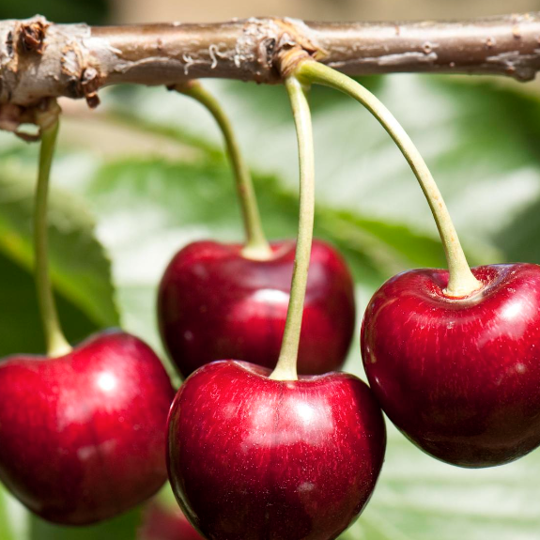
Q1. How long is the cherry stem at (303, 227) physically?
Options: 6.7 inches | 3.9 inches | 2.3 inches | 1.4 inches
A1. 1.4 inches

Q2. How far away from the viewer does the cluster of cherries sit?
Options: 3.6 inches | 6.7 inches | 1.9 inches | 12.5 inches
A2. 6.7 inches

